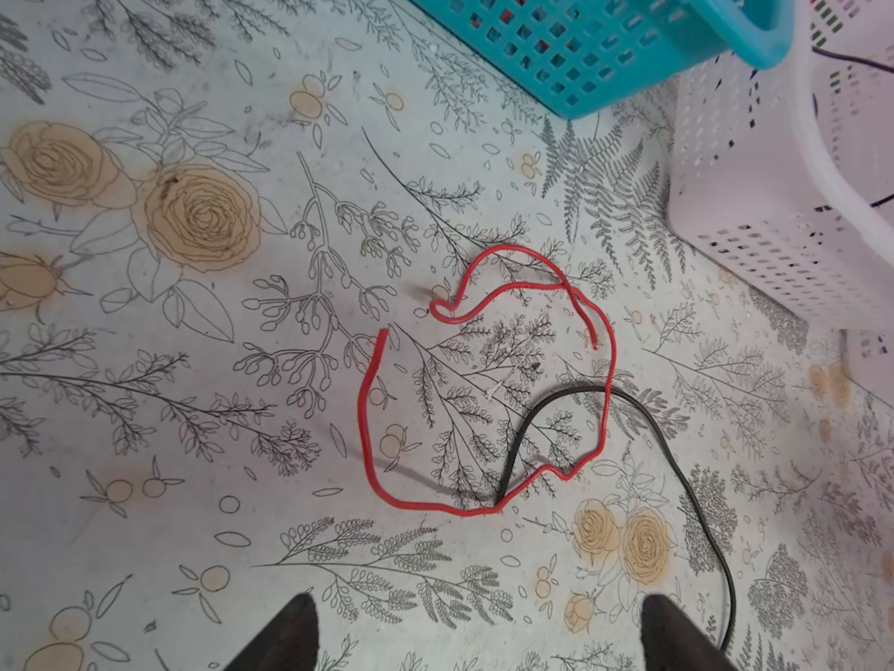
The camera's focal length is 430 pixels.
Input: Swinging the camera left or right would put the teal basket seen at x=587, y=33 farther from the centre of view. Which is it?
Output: Left.
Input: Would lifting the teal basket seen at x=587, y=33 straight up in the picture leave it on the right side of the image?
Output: Yes.
